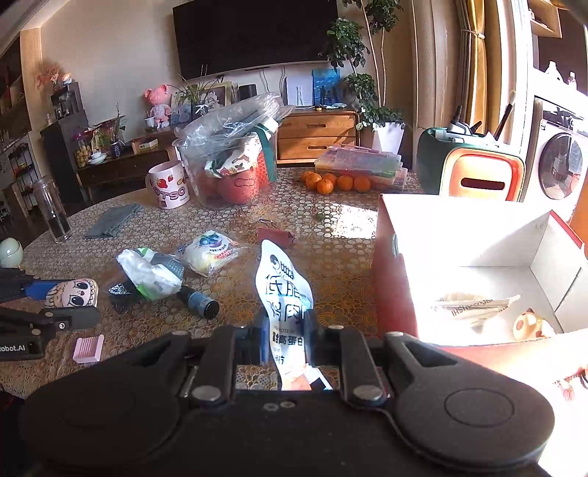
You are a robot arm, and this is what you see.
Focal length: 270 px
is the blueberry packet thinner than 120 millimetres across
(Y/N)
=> Y.
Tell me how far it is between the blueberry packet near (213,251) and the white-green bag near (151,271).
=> 92 millimetres.
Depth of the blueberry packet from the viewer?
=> 357 millimetres.
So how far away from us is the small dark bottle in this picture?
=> 301 millimetres.
